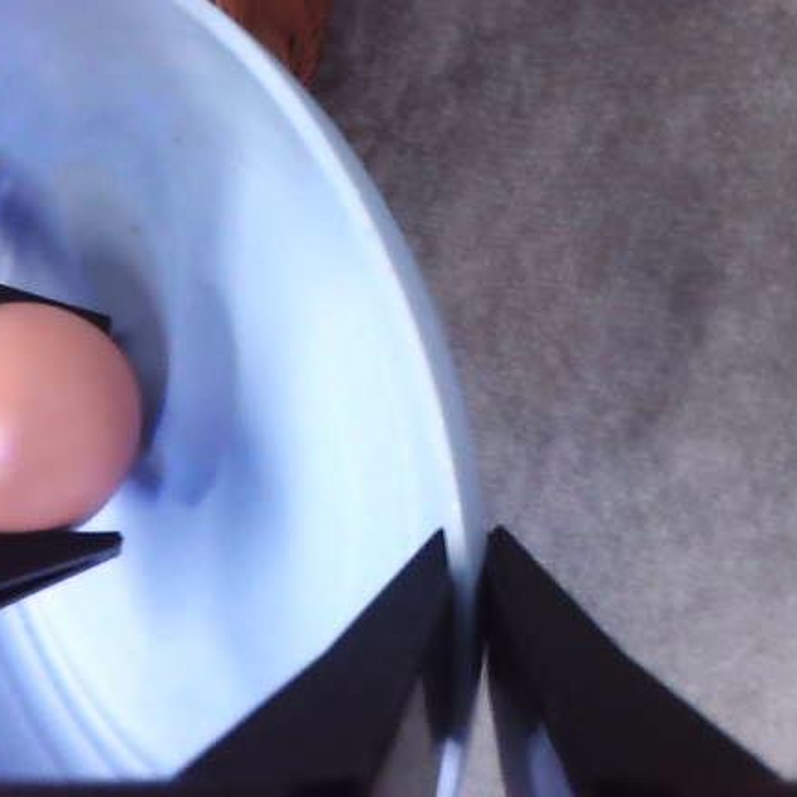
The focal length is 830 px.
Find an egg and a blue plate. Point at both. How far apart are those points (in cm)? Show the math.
Egg: pixel (15, 408), depth: about 15.5 cm
Blue plate: pixel (102, 150), depth: about 17.5 cm
Gap in the image plane: about 5.3 cm
Depth gap = 17.5 - 15.5 = 2.0 cm
Straight-line distance = sqrt(gap in the image plane^2 + depth gap^2) = sqrt(5.3^2 + 2.0^2) = 5.7 cm
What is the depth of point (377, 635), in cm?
8.9
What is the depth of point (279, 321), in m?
0.156
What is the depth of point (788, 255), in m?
0.200
